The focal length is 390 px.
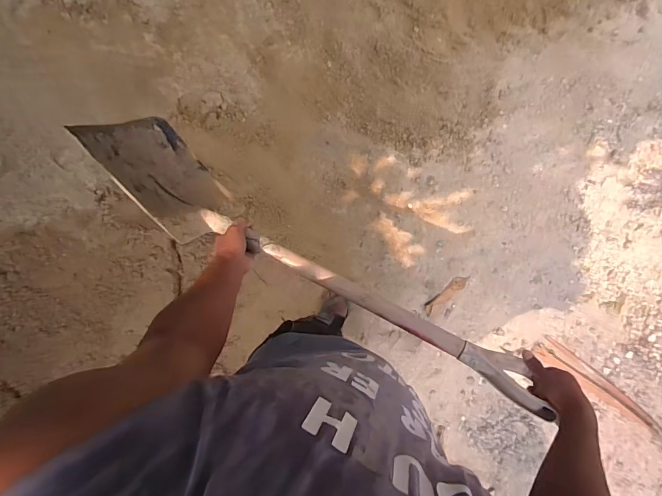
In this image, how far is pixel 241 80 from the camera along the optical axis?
149.8cm

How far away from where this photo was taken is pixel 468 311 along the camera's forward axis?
1.55 meters

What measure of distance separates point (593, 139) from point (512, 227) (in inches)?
20.90

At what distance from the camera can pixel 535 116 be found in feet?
5.40

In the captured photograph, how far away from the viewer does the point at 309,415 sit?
0.29 metres

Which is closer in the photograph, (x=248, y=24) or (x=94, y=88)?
(x=94, y=88)

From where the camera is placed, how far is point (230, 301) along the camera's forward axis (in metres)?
0.61

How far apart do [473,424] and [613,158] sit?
1241 mm

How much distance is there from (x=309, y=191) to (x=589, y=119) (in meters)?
1.23

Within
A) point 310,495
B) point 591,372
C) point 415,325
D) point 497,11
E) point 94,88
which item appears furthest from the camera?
point 497,11

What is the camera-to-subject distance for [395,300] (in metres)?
1.52

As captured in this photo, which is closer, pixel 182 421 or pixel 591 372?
pixel 182 421

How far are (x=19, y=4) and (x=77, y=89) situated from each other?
32.2 centimetres

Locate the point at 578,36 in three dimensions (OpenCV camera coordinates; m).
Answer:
(1.098, -0.943, 1.721)

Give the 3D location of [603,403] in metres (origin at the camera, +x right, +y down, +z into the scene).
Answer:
(1.032, 0.591, 1.469)

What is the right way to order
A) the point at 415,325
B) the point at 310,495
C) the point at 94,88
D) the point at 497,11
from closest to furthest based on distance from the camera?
the point at 310,495, the point at 415,325, the point at 94,88, the point at 497,11

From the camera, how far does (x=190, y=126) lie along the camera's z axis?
141.2cm

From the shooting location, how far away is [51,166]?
4.192 feet

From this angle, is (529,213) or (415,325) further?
(529,213)

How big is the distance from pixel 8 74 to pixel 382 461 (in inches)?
66.17

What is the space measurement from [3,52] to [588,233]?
7.354 ft

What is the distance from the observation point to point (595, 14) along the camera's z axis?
1717mm

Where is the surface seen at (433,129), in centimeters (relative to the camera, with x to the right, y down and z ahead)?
(41.6, -48.2, 157.1)
